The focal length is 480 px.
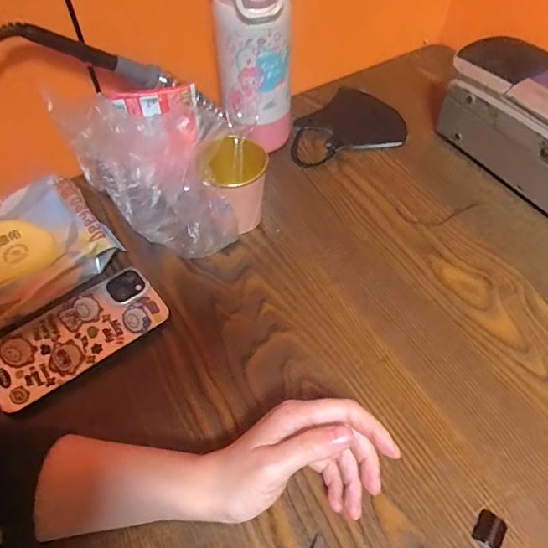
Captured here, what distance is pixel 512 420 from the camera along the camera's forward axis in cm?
36.8

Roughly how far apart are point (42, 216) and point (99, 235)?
0.229 feet

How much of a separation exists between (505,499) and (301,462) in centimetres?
16.5

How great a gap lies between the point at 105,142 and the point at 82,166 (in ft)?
0.117

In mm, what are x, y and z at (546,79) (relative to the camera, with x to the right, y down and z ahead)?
(266, -190, 471)

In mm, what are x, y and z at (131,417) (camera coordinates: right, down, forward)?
(-109, 110, 371)

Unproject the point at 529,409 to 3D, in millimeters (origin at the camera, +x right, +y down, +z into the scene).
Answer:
(198, 105, 374)

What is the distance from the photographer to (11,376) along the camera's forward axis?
39.2 centimetres

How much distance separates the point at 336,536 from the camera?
0.326 meters

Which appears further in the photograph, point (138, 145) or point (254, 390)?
point (138, 145)

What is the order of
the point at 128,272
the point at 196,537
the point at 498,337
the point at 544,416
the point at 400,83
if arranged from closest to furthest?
the point at 196,537 < the point at 544,416 < the point at 498,337 < the point at 128,272 < the point at 400,83

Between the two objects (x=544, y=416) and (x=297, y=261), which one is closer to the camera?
(x=544, y=416)

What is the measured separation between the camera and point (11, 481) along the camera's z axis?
1.216ft

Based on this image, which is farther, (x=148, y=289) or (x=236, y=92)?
(x=236, y=92)

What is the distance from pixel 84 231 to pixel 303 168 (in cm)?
24.7

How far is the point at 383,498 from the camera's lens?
337 mm

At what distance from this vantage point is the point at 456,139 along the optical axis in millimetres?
545

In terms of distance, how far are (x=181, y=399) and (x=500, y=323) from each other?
0.279 m

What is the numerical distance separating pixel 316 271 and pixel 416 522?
22.9 cm

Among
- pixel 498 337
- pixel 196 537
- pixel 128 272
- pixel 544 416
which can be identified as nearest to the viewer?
pixel 196 537

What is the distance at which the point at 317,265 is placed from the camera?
47.3 cm

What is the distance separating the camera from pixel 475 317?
0.423 m

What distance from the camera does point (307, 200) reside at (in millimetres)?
521
